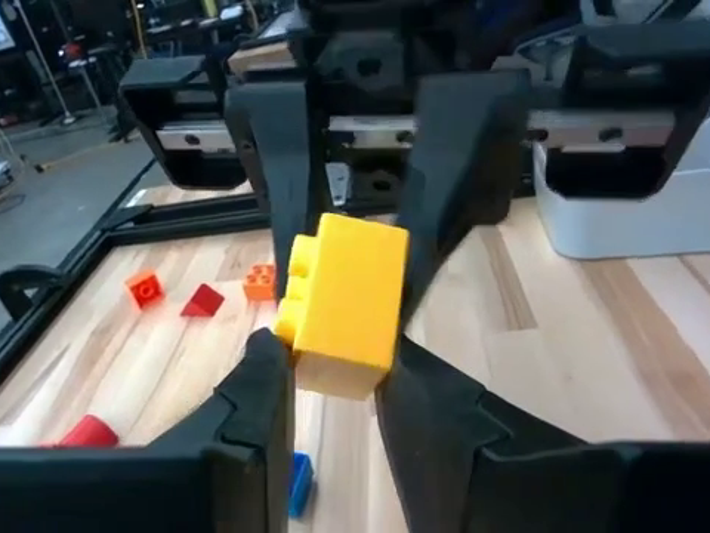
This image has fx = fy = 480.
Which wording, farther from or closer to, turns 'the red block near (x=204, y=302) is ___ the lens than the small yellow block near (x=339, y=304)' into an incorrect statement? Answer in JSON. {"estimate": "closer to"}
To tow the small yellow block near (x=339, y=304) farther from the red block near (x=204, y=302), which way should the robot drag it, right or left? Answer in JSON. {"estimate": "right"}
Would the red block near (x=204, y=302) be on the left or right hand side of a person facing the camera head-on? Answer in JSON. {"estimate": "right"}
